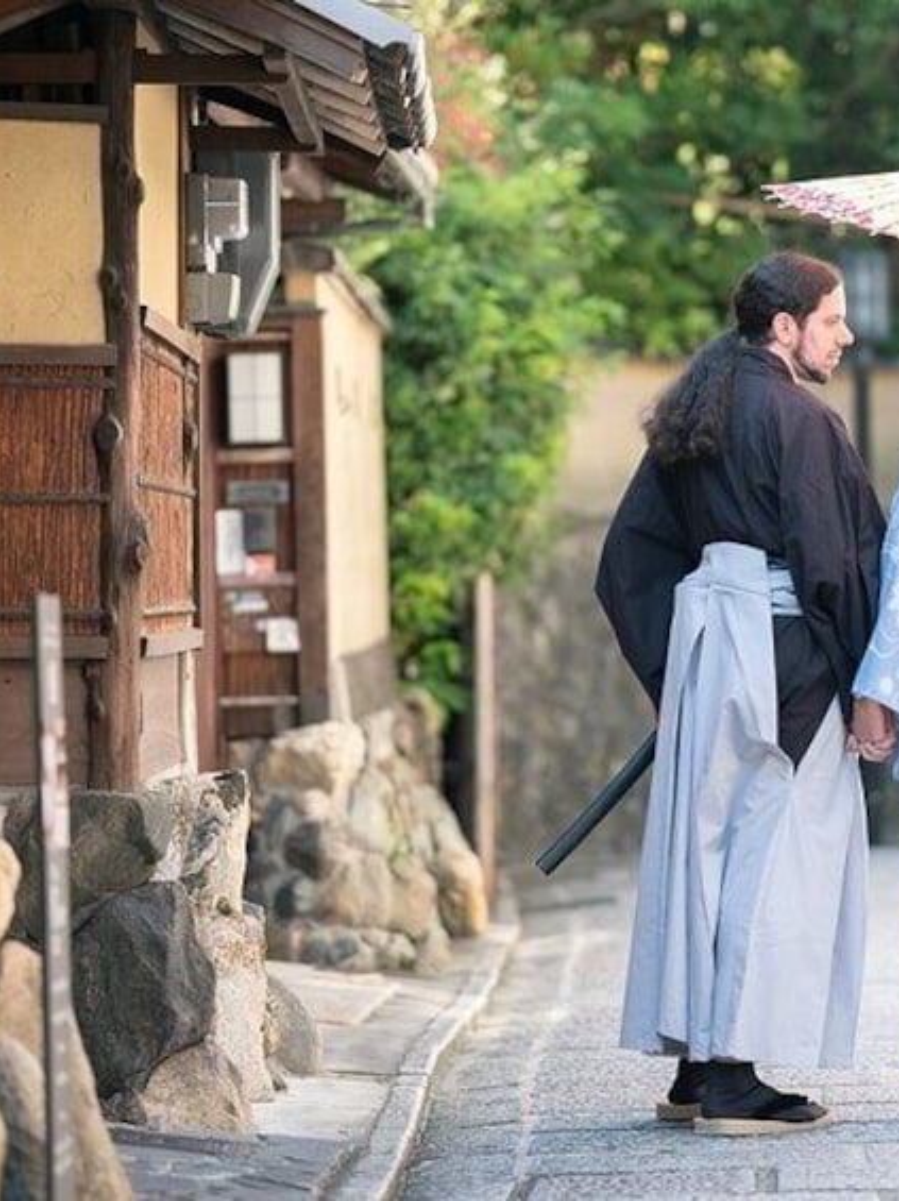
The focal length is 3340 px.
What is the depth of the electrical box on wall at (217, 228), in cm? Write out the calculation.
Endpoints: (211, 175), (211, 271)
Actual size ≈ 32.3 cm
Apparent size = 271 − 175 = 96 px
Depth = focal length × actual size / apparent size = 3340 × 32.3 / 96 = 1123.8 cm
